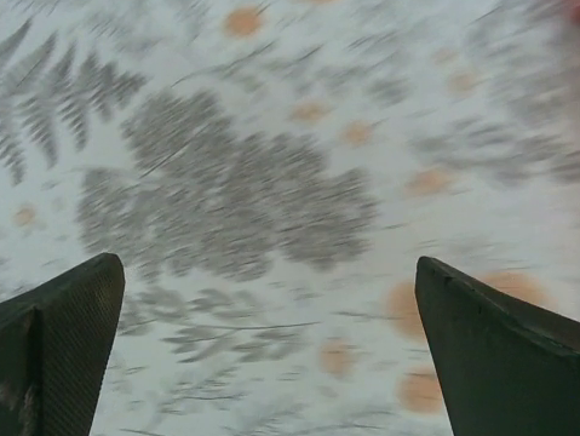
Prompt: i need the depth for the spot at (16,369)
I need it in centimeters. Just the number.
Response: 8.6

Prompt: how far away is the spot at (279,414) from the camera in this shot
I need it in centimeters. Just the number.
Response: 22.8

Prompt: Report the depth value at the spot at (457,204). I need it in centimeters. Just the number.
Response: 25.7

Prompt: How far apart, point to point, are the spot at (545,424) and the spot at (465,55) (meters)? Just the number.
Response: 0.241

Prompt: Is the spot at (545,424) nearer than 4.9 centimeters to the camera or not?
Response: no

